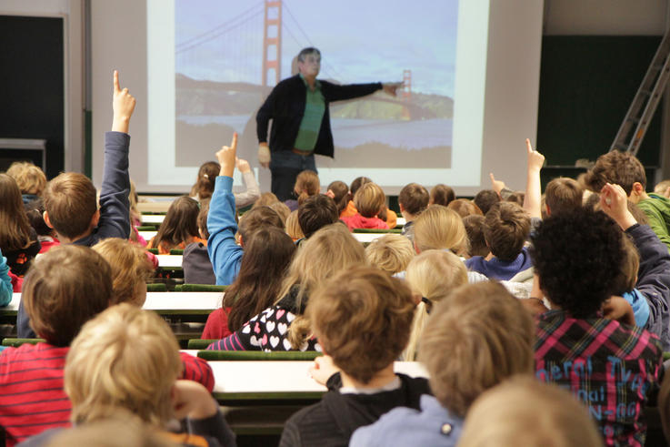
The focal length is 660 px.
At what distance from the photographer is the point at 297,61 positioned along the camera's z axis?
23.6ft

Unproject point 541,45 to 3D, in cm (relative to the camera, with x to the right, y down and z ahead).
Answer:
(254, -220, 813)

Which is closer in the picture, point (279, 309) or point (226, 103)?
point (279, 309)

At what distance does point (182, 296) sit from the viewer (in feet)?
8.23

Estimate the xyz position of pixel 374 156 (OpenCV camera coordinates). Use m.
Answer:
(0.45, -0.77, 7.56)

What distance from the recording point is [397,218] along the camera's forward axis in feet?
20.6

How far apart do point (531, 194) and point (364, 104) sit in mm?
4340

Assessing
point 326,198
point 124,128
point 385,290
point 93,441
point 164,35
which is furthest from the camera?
point 164,35

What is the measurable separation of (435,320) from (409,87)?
6502 mm

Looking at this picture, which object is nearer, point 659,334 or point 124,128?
point 659,334

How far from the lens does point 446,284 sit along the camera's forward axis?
2.03 metres

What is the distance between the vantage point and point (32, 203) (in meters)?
3.86

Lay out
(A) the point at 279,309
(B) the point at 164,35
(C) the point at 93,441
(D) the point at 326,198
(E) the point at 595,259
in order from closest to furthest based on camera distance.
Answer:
(C) the point at 93,441, (E) the point at 595,259, (A) the point at 279,309, (D) the point at 326,198, (B) the point at 164,35

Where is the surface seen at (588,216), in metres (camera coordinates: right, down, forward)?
(0.63, -0.02, 1.65)

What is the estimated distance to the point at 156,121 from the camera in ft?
22.9

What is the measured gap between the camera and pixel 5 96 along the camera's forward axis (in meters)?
7.54

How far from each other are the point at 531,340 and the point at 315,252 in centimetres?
96

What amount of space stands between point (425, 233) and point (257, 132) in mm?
4154

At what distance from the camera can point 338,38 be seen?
23.9 feet

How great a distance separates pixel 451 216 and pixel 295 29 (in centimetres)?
478

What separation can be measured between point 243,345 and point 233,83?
5570 millimetres

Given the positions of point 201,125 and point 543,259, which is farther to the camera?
point 201,125

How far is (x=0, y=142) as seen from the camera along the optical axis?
727cm
